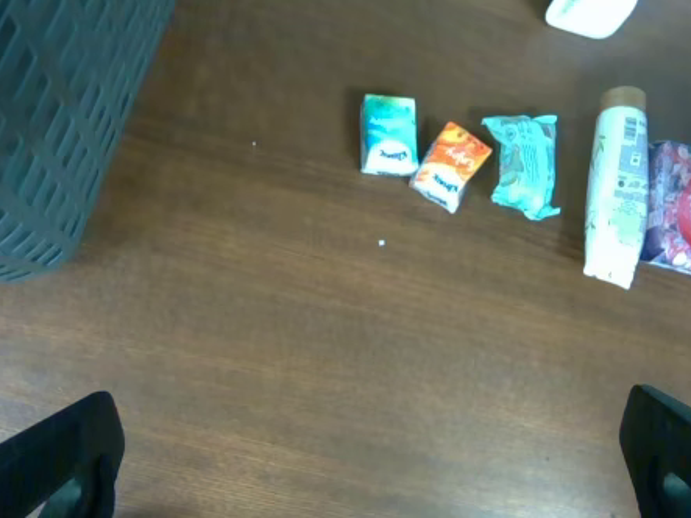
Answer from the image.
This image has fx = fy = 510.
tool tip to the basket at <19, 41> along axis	17.5 centimetres.
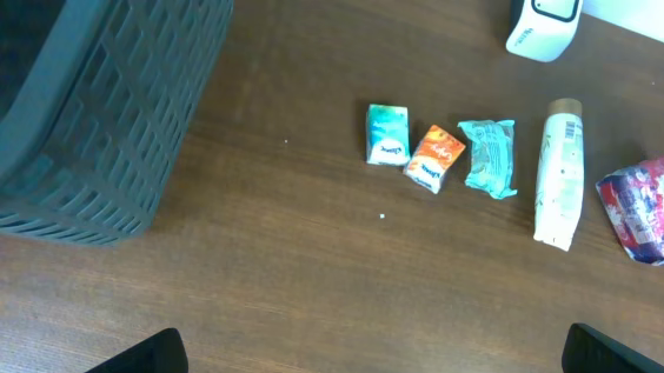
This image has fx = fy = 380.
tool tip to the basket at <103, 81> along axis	17.1 centimetres.
